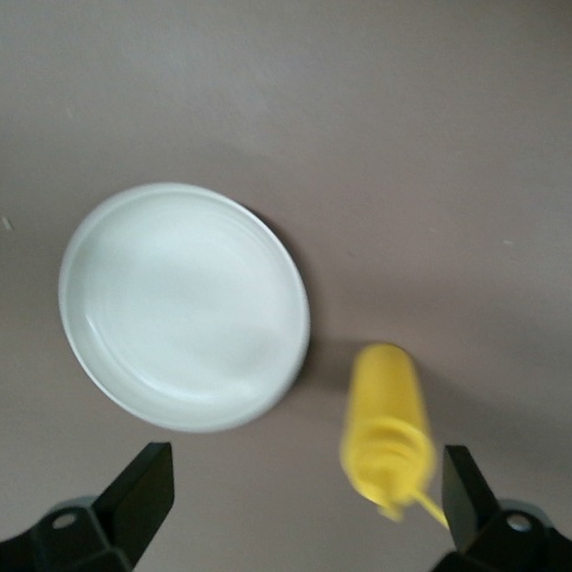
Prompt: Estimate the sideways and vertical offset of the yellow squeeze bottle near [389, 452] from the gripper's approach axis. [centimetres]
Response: It's 3.6 cm to the right and 3.5 cm down in the gripper's frame.

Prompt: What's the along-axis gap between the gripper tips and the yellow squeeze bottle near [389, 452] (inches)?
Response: 2.9 in more.

